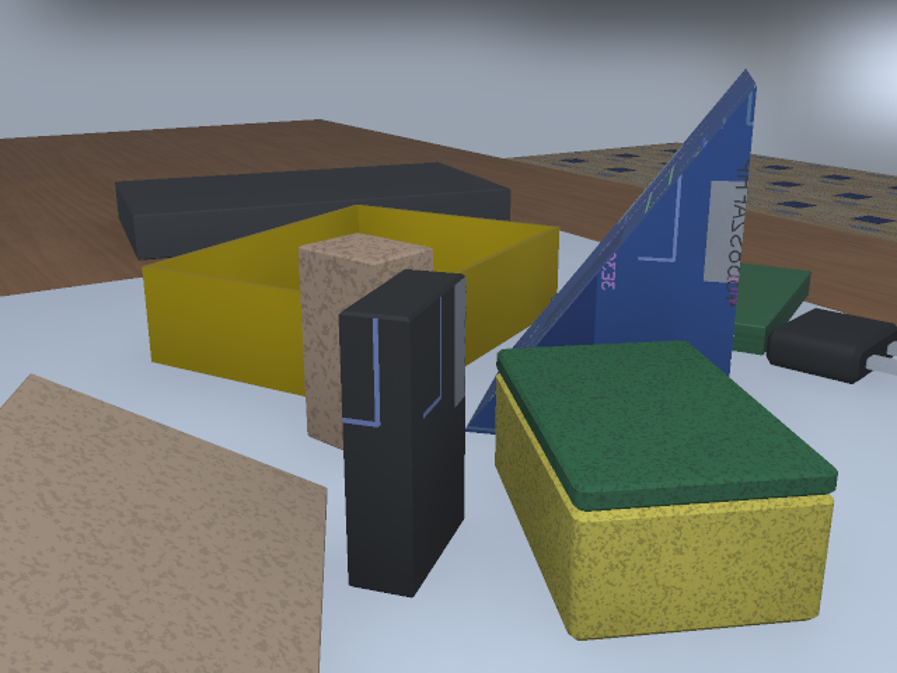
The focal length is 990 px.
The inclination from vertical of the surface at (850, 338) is 88 degrees.
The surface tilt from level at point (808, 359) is 89 degrees.
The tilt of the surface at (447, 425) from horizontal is 90 degrees.
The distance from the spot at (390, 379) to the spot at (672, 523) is 6.9 cm.
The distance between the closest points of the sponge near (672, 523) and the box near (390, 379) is 1.4 cm.
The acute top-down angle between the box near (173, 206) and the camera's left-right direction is 22 degrees.
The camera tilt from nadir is 72 degrees.
